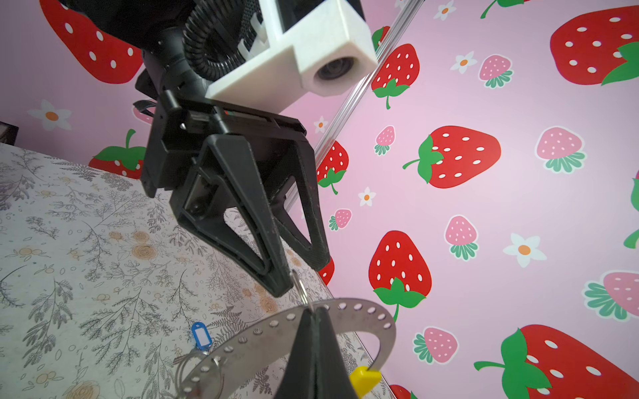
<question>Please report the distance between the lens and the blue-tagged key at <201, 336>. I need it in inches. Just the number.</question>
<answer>14.0</answer>
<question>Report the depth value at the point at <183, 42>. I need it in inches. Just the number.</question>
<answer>4.7</answer>
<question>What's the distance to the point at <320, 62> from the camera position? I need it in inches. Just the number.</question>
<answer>3.7</answer>
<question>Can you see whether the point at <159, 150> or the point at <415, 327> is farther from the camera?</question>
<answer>point at <415, 327></answer>
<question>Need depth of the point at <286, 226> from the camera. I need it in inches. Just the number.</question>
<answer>6.3</answer>
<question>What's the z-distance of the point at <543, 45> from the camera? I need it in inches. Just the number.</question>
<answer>20.8</answer>
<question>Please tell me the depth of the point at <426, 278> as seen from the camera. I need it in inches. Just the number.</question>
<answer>22.1</answer>
